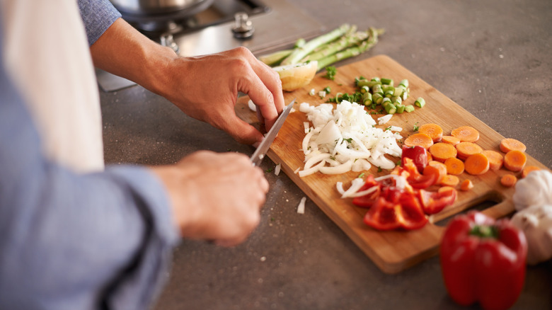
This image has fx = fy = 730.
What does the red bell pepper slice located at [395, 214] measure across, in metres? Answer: 0.034
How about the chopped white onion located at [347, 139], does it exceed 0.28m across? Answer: no
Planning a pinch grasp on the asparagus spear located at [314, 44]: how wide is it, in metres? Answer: 0.013
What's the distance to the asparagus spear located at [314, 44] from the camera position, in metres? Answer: 1.097
